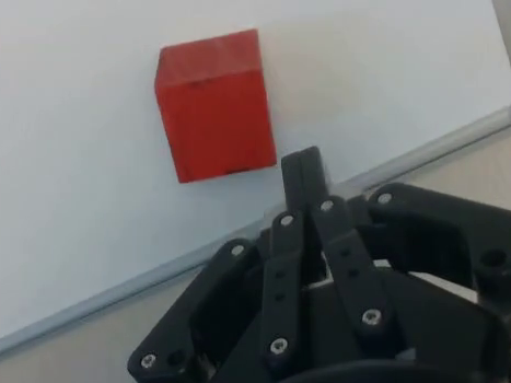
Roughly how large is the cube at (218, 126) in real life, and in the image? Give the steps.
True size ≈ 6.6 cm
Edges: (202, 41), (227, 174)
Size in the image = sqrt((227 - 202)^2 + (174 - 41)^2) = 135 px
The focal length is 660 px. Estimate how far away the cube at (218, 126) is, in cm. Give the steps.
Depth = focal length * true size / size in the image = 660 * 6.6 / 135 = 32.3 cm
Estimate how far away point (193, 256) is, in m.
0.412
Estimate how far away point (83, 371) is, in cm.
48.2
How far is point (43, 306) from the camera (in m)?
0.436
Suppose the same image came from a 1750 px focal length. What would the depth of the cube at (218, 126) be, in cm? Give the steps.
Depth = focal length * true size / size in the image = 1750 * 6.6 / 135 = 85.6 cm
